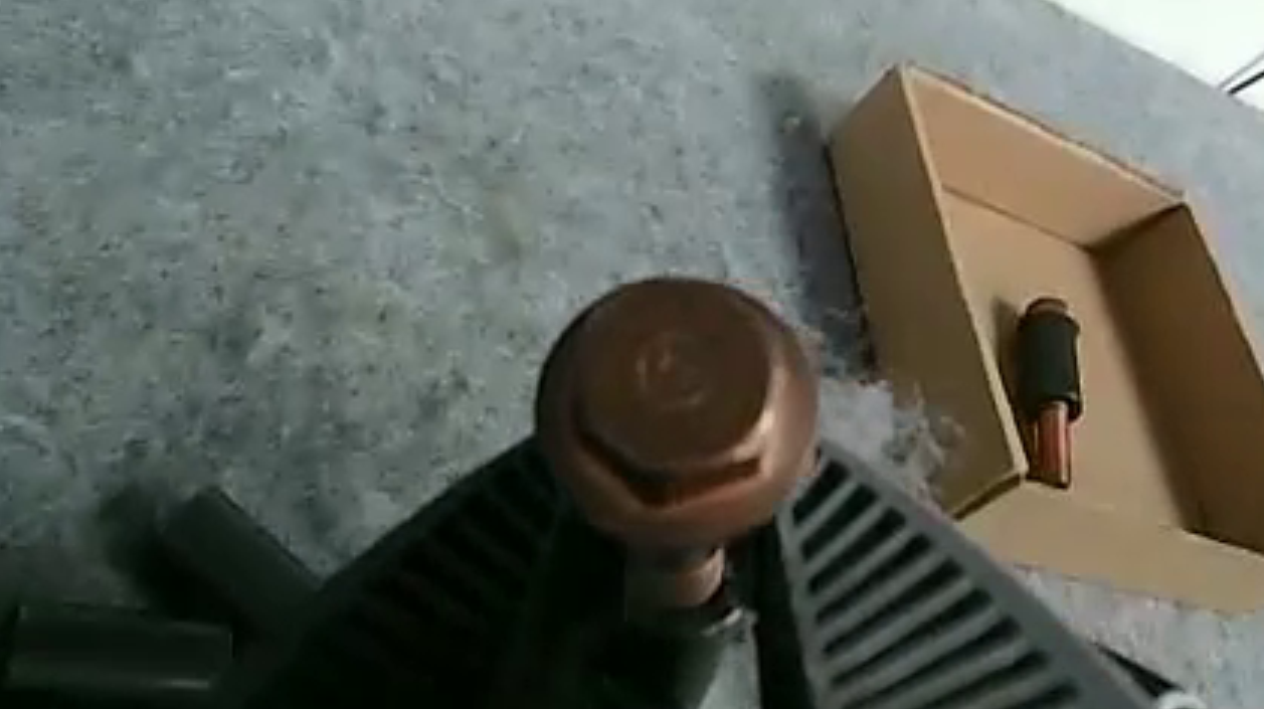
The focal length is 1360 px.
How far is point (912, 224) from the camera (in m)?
0.41
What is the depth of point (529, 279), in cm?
33.7
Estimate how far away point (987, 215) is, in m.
0.50
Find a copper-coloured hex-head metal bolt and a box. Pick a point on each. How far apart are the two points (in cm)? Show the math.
Copper-coloured hex-head metal bolt: pixel (680, 387), depth ≈ 10.2 cm
Box: pixel (981, 212), depth ≈ 49.8 cm
Difference in the image plane ≈ 10.0 cm
Depth difference = 49.8 − 10.2 = 39.6 cm
Total distance = √(difference in the image plane² + depth difference²) = √(10.0² + 39.6²) = 40.8 cm
